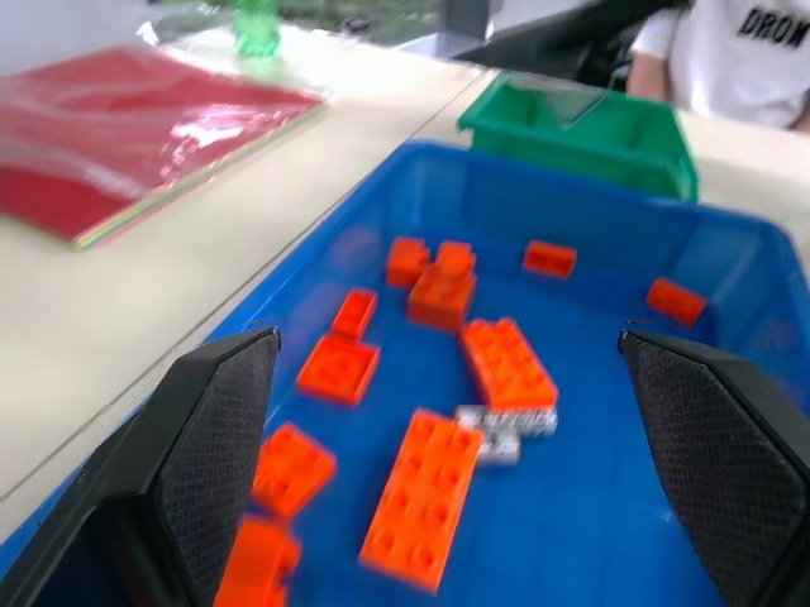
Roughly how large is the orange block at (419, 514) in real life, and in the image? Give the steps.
Real span ≈ 6.3 cm
Endpoints: (396, 577), (455, 422)
Span in pixels = √((455 − 396)² + (577 − 422)²) = 166 px
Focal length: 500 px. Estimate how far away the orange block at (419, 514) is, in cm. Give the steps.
Distance = focal length × real span ÷ span in pixels = 500 × 6.3 ÷ 166 = 19.0 cm
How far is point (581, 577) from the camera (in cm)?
18.7
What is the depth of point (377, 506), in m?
0.200
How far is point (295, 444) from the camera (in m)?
0.205
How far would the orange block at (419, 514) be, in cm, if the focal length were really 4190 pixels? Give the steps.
Distance = focal length × real span ÷ span in pixels = 4190 × 6.3 ÷ 166 = 159.0 cm
